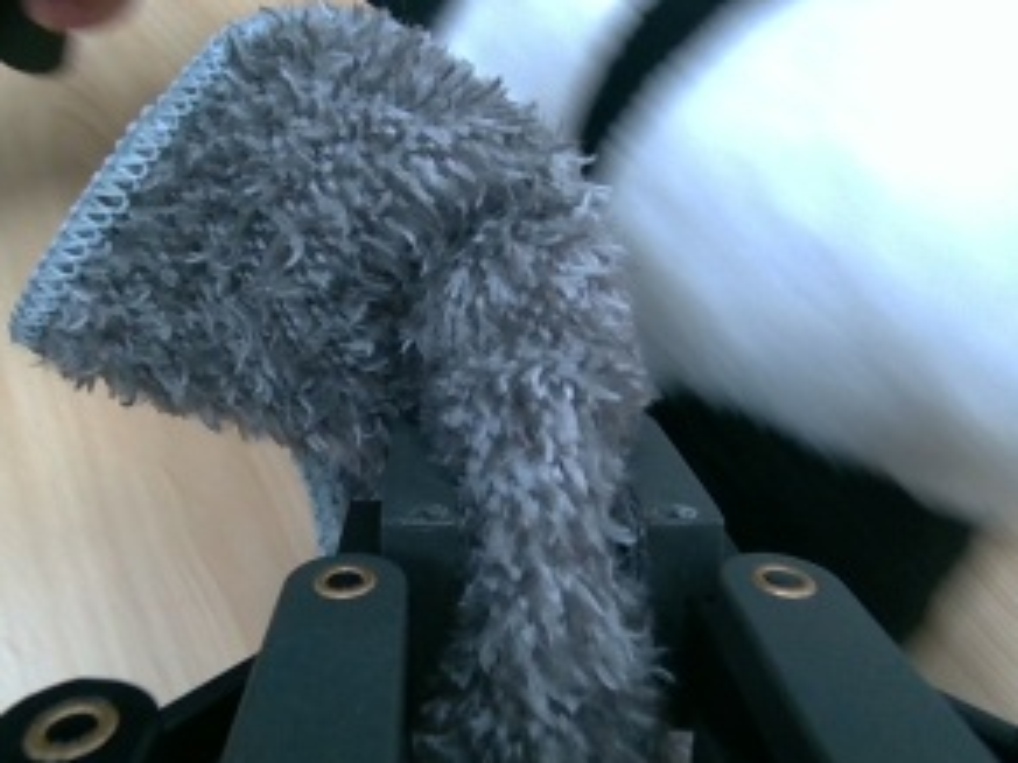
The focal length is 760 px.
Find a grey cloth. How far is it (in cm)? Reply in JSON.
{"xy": [418, 348], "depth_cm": 9.2}
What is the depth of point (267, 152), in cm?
9.3
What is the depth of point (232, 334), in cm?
9.7
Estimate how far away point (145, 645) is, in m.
0.19
